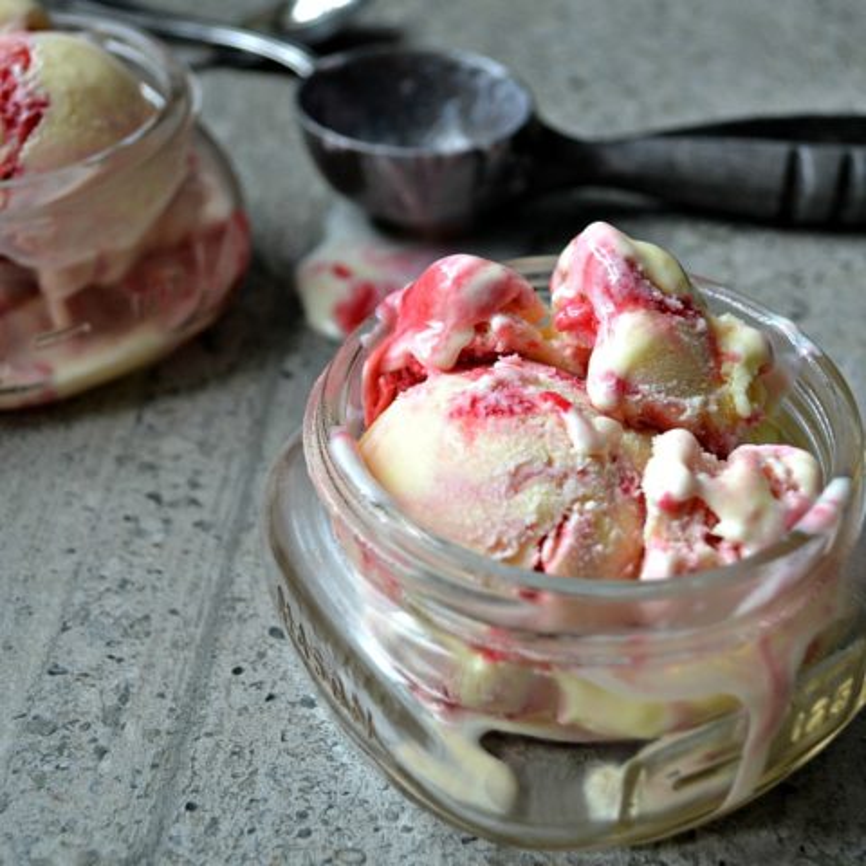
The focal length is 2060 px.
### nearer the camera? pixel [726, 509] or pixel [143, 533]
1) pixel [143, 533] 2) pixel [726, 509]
2

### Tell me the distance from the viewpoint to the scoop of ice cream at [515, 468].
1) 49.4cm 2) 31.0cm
2

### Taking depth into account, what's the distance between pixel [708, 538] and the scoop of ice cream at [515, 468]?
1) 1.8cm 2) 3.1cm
2

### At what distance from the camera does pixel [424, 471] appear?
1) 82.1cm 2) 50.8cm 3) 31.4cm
3

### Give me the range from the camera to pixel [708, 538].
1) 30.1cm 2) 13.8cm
1

